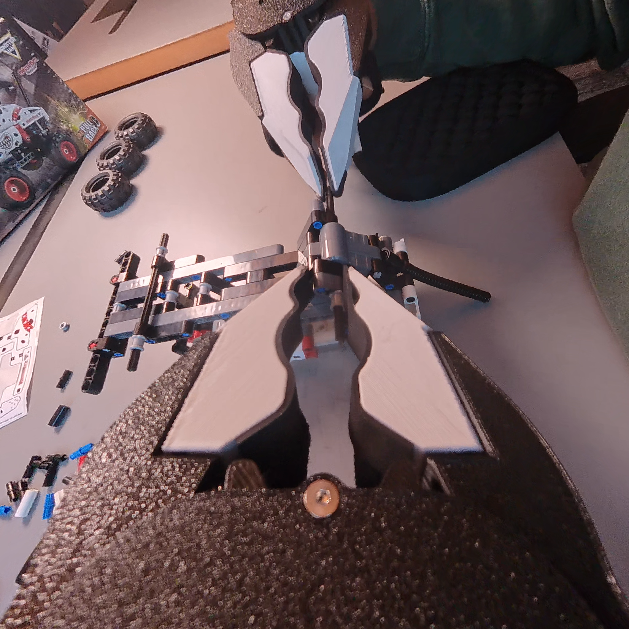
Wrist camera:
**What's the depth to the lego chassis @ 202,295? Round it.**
19 centimetres

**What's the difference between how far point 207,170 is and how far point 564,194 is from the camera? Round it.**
15 centimetres

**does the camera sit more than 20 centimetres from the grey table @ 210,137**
Yes

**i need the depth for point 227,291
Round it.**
18 centimetres

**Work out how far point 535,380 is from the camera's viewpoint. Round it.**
17 centimetres

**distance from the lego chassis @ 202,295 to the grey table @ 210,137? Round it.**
31 centimetres

